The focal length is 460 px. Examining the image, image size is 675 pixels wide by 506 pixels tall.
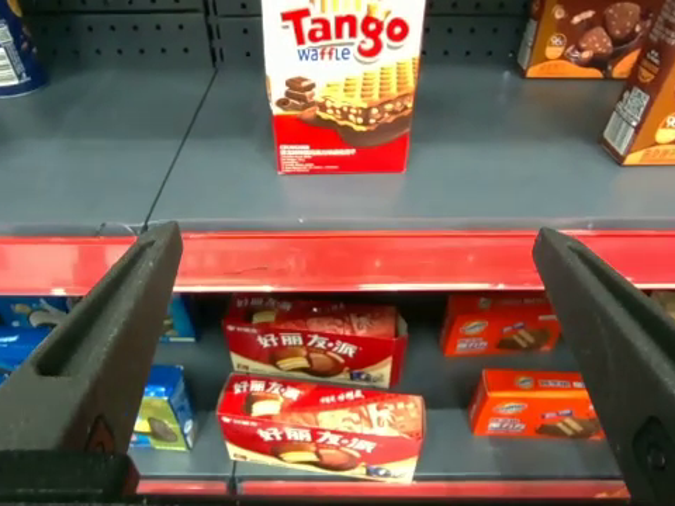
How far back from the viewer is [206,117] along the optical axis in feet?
1.332

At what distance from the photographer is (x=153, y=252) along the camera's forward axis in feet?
0.354

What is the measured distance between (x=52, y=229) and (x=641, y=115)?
405 millimetres

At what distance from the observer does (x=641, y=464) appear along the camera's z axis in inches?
3.27

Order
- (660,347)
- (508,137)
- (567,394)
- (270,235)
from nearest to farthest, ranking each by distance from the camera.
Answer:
(660,347), (270,235), (508,137), (567,394)

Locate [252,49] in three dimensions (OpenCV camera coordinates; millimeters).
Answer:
(-89, -215, 487)

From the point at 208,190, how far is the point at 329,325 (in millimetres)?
301

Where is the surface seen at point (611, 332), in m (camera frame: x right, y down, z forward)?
(0.054, 0.016, 0.091)

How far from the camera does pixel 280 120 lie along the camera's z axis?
308 mm

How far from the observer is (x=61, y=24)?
46.8 centimetres

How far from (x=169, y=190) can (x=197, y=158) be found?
0.044 metres

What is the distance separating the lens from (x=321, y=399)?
19.81 inches

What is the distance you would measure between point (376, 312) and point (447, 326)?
0.120m

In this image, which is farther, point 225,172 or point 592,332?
point 225,172

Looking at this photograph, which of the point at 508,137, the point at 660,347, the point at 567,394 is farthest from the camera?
the point at 567,394

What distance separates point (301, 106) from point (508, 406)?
435 mm

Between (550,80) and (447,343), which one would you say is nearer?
(550,80)

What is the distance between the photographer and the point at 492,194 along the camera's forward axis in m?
0.320

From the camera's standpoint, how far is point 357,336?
1.879 feet

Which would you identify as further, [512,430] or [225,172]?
[512,430]

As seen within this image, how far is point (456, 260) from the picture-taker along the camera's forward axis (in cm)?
29.8

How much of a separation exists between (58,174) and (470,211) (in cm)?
29.9

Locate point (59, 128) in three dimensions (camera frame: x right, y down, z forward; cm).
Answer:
(-23.9, -10.7, 39.4)
